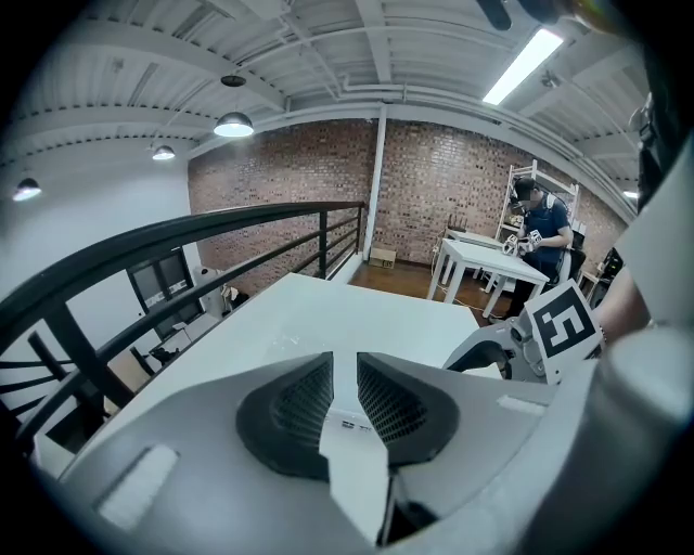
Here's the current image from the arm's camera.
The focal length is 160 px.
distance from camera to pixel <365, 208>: 2.63 m.
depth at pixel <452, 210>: 2.23 m.
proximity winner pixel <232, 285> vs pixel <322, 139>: Pixel <322, 139>.
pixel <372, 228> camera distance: 2.59 m.
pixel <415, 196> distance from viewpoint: 2.32 m.
